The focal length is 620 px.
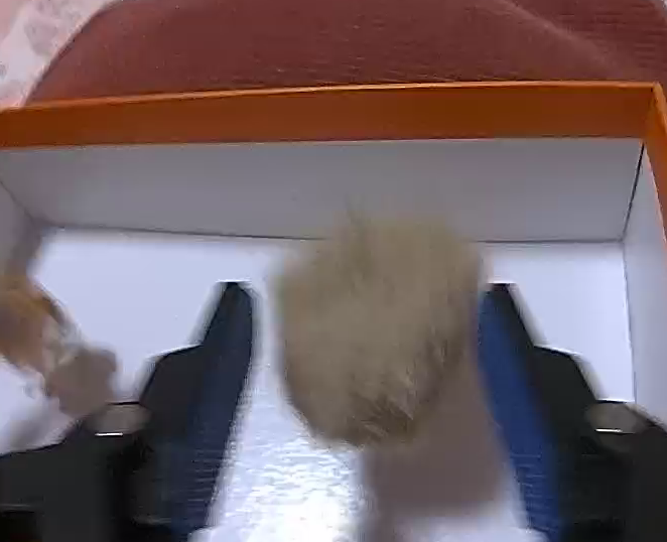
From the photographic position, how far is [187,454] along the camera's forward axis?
0.268 ft

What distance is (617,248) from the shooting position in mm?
179

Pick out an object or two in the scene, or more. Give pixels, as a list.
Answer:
- beige fur pom-pom (375, 336)

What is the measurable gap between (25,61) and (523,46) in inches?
20.20

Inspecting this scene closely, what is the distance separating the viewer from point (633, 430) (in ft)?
0.255

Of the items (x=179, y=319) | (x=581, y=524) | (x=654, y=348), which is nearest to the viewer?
(x=581, y=524)

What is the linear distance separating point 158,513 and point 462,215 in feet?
0.444

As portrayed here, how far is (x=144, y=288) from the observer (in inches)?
8.33

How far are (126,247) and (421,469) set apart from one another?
13.2 centimetres

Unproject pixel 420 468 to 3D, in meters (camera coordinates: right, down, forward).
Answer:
(0.023, 0.055, 0.164)

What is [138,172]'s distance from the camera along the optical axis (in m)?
0.200

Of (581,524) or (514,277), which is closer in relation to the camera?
(581,524)

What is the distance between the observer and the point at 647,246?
151 mm

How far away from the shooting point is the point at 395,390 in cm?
11.6

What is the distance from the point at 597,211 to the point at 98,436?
0.149m

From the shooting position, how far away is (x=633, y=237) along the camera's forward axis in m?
0.167

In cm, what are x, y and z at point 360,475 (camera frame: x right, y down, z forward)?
(0.7, 5.7, 16.8)

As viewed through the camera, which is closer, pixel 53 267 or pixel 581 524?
pixel 581 524
